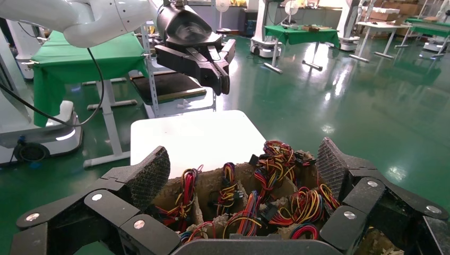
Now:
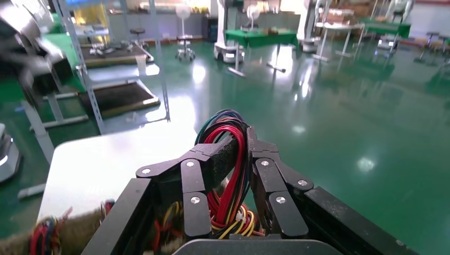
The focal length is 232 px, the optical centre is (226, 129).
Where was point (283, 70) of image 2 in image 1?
[320, 68]
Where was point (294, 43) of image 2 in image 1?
[333, 41]
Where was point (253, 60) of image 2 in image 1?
[287, 56]
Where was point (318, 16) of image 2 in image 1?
[361, 13]
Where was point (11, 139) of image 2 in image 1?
[76, 116]
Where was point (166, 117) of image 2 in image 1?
[212, 106]
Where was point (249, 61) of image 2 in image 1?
[283, 57]
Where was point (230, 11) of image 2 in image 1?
[270, 6]
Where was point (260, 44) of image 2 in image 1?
[300, 40]
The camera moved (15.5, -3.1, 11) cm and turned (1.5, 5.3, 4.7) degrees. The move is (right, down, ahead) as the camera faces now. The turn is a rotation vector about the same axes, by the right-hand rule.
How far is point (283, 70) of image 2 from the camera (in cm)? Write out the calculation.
Match in image 1: (320, 68)
Lens distortion: small
Corrected for the turn = (320, 68) rotated by (-1.5, -5.3, -4.7) degrees = (291, 70)
Parallax in x = 291 - 283 = 8 px, too small to triangulate
Depth ≈ 425.2 cm
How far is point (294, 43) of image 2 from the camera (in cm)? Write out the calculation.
Match in image 1: (333, 41)
Lens distortion: small
Corrected for the turn = (333, 41) rotated by (-1.5, -5.3, -4.7) degrees = (300, 44)
Parallax in x = 300 - 294 = 6 px, too small to triangulate
Depth ≈ 397.4 cm
